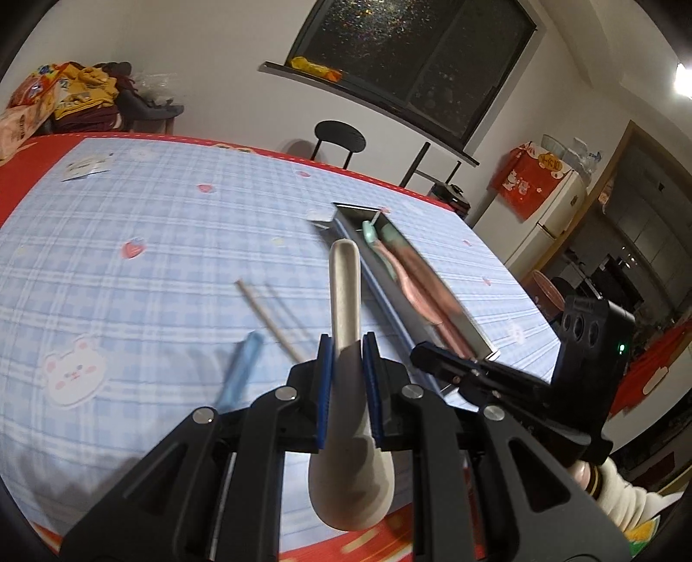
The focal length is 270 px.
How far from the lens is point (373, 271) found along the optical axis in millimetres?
314

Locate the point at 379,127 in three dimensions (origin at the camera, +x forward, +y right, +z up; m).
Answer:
(1.289, 0.183, 0.824)

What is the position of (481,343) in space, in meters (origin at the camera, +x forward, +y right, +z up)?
(0.293, 0.168, -0.081)

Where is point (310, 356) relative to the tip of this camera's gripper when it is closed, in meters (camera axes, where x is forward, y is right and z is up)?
(0.092, -0.031, -0.033)

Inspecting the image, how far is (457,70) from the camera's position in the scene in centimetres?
121.7

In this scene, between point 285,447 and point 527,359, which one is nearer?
point 285,447

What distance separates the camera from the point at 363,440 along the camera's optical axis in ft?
0.299

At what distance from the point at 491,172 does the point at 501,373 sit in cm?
212.7

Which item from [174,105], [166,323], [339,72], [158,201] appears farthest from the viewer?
[339,72]

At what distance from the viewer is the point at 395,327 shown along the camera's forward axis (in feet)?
0.941

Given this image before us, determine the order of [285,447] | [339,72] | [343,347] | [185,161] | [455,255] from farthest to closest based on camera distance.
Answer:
[339,72] → [455,255] → [185,161] → [343,347] → [285,447]

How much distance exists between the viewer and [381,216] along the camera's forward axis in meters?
0.417

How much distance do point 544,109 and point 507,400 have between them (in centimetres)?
242.5

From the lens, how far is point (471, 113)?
1509mm

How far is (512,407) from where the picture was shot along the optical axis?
4.63 inches

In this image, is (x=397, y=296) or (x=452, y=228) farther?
(x=452, y=228)

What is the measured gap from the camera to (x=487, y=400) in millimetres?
130

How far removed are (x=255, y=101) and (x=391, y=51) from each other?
31.35 inches

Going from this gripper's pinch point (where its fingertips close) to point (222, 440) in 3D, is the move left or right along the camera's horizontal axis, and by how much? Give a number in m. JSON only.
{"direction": "left", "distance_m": 0.035}

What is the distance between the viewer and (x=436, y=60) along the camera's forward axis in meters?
1.142

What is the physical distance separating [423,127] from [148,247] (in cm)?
158.5

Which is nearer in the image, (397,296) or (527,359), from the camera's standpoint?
(397,296)

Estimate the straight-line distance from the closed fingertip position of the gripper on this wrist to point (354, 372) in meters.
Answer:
0.019

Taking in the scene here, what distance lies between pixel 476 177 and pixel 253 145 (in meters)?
1.604

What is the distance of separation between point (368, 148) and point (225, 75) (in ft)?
2.839

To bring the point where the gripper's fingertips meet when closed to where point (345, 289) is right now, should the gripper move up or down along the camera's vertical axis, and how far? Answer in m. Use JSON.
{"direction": "up", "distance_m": 0.029}

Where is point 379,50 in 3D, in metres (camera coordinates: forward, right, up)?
(1.035, 0.179, 1.217)
